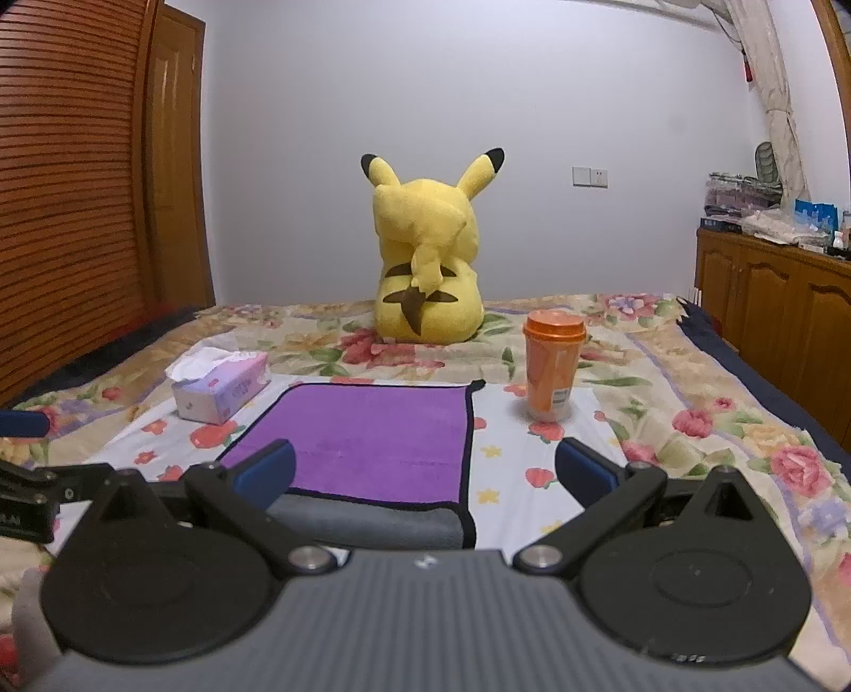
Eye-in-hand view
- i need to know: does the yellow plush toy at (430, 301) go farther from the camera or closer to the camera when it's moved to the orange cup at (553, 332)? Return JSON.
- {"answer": "closer"}
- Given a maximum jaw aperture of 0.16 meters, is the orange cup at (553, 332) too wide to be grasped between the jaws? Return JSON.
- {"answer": false}
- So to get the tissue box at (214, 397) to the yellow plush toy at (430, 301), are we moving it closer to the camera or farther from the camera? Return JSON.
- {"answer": "farther"}
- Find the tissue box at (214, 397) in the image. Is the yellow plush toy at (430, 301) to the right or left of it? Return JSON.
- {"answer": "right"}
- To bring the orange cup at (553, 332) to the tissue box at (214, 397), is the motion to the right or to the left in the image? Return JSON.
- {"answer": "left"}
